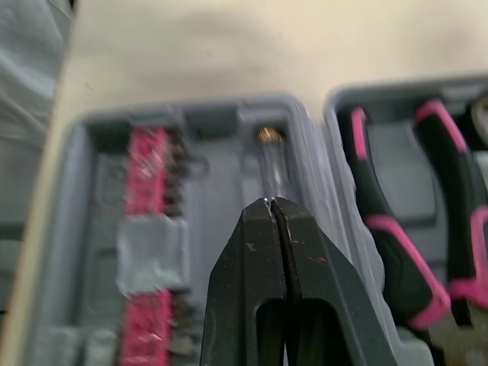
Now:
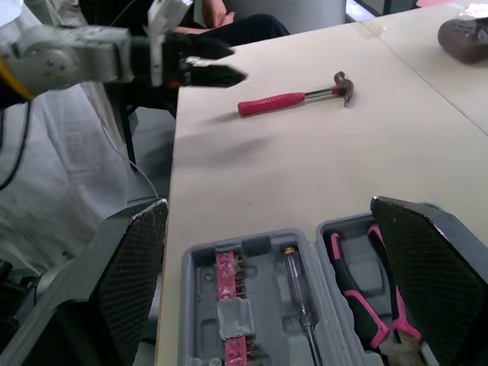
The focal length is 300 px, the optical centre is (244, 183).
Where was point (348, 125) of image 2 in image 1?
out of view
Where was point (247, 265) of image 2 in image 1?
[191, 157]
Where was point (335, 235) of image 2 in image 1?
[360, 114]
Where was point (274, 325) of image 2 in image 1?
hidden
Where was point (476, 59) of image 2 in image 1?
out of view
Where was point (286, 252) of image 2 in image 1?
[261, 137]
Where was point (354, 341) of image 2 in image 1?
[382, 315]
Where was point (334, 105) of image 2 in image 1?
out of view
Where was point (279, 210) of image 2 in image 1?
[258, 67]
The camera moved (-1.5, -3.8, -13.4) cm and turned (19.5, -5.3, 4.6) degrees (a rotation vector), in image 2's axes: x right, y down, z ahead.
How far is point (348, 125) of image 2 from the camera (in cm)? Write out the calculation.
Match in image 1: out of view, so can't triangulate
Depth by eye ~ 40.9 cm
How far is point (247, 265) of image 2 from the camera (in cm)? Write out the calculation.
Match in image 1: (191, 157)
Lens distortion: small
With the camera's turn undone = (191, 157) rotated by (-19.5, 5.3, -4.6) degrees = (221, 264)
Parallax in x = 221 - 247 = -26 px
Pixels from centre = 221 - 244 = -23 px
Depth = (focal length * move right - pixels from centre * move ahead) / parallax = (300 * (-1.5) - (-23) * (-13.4)) / (-26) = (-450 - 308.2) / (-26) = -758.2 / (-26) = 29.2 cm
